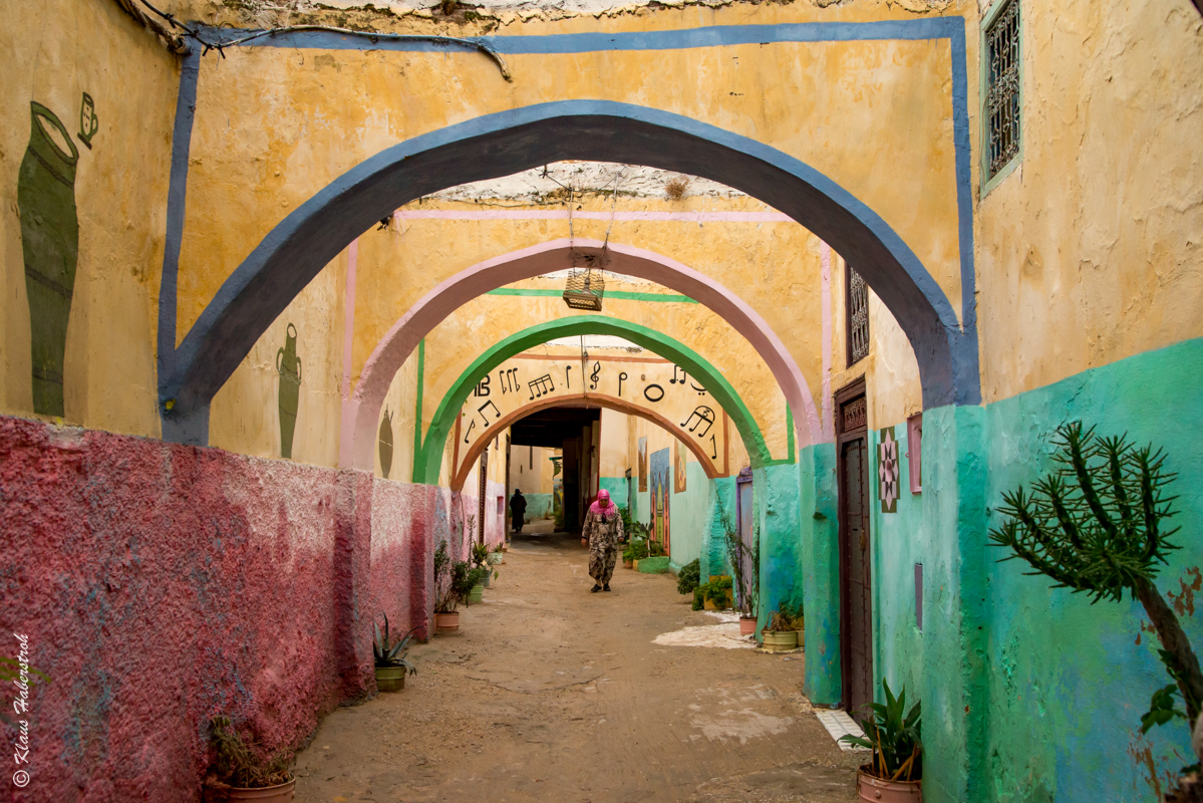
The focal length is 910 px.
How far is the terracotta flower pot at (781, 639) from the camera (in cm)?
839.1
